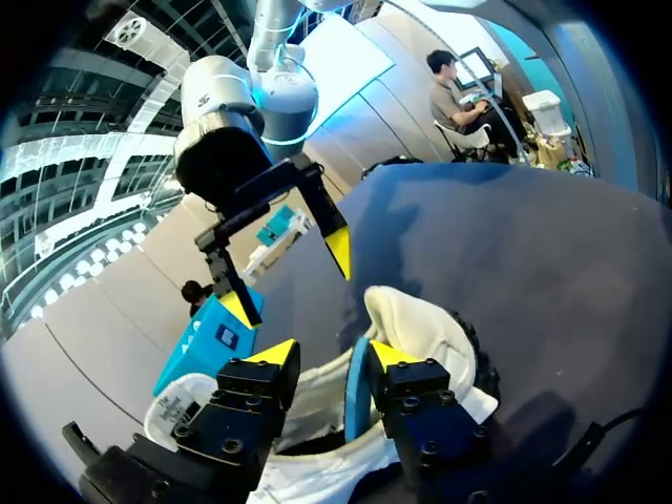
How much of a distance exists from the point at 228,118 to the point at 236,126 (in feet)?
0.04

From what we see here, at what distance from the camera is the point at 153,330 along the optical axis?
1.44 m

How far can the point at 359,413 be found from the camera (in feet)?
0.29

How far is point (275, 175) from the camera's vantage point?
174 millimetres

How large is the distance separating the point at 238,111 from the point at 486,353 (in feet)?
1.08

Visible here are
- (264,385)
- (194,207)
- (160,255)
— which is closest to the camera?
(264,385)

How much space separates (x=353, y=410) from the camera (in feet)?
0.29

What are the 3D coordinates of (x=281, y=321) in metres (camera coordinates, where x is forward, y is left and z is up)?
(0.478, 0.118, -0.146)

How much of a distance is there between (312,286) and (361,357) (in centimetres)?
41.3

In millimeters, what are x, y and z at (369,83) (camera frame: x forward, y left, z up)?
(1282, -262, 1308)

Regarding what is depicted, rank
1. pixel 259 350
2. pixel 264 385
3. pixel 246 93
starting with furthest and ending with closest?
1. pixel 259 350
2. pixel 246 93
3. pixel 264 385

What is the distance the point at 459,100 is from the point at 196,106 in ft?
8.61

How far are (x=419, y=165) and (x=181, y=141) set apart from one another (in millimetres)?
600

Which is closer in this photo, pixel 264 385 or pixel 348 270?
pixel 264 385

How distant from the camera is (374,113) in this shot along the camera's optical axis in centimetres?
172.1

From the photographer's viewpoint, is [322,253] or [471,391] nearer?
[471,391]

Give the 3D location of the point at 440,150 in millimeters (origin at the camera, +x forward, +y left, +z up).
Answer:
(1777, -1016, 1020)

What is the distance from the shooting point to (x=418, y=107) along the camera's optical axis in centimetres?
159.0

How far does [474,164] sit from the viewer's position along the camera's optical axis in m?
0.35

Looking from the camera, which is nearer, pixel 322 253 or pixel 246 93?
pixel 246 93

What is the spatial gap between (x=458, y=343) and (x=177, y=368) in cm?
48.1

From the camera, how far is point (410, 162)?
1478 millimetres

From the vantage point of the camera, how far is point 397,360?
8.5 cm
